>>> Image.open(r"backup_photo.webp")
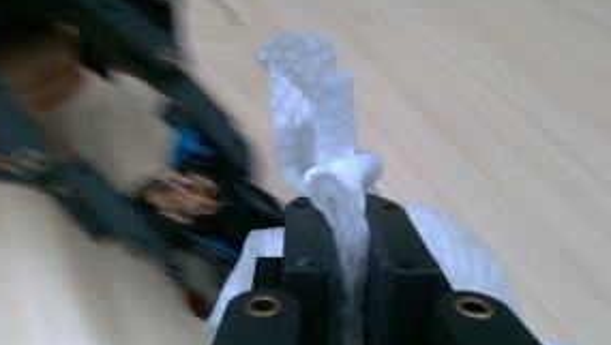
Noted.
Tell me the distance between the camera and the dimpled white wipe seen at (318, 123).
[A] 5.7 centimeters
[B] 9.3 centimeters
[B] 9.3 centimeters
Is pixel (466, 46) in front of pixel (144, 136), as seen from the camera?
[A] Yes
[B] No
[B] No
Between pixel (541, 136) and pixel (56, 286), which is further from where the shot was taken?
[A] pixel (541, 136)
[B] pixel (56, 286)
[A] pixel (541, 136)
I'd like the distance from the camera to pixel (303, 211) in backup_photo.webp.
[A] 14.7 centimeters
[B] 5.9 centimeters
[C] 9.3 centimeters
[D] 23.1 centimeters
[C] 9.3 centimeters
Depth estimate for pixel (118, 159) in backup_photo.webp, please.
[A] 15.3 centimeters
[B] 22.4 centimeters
[B] 22.4 centimeters
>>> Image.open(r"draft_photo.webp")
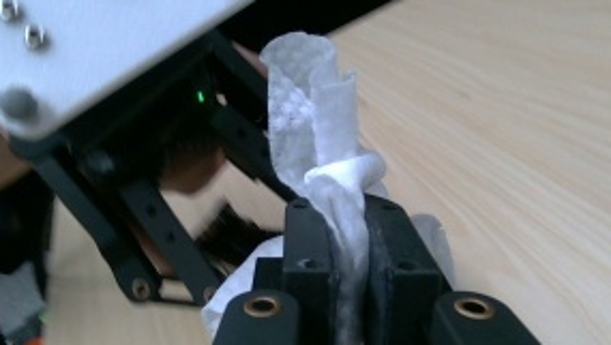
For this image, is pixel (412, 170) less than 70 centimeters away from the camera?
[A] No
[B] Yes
[B] Yes
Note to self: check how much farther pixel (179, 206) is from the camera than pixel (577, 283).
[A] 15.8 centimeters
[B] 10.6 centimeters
[A] 15.8 centimeters
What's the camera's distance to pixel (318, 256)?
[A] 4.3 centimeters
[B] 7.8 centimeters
[B] 7.8 centimeters
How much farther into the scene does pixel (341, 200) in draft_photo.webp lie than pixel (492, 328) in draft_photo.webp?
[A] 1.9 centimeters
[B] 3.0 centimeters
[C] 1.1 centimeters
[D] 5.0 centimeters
[B] 3.0 centimeters
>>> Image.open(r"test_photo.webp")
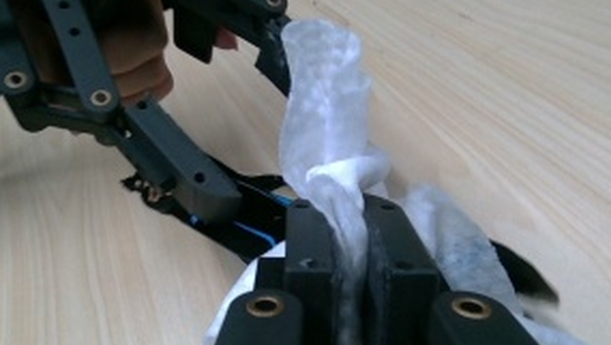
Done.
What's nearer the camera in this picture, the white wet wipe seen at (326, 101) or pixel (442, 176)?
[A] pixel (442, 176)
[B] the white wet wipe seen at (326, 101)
[B] the white wet wipe seen at (326, 101)
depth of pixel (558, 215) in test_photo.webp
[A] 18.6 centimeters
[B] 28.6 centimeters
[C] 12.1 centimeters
[A] 18.6 centimeters
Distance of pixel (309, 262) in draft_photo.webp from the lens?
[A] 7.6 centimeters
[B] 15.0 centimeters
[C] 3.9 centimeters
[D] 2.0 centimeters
[A] 7.6 centimeters
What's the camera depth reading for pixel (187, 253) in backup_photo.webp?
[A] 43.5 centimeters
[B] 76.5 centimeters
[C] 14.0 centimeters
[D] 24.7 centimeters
[C] 14.0 centimeters
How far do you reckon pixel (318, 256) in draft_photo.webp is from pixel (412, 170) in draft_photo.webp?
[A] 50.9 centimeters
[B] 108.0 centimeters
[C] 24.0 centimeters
[C] 24.0 centimeters
